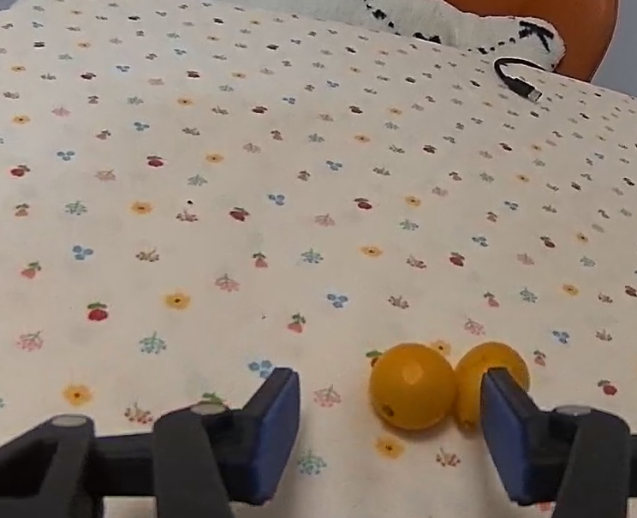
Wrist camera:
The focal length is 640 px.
greater camera distance (pixel (86, 356), the tablecloth seen at (230, 191)):
tablecloth seen at (230, 191)
farther object (pixel (520, 52) | pixel (25, 517)):
pixel (520, 52)
distance camera to pixel (157, 385) (inches):
6.9
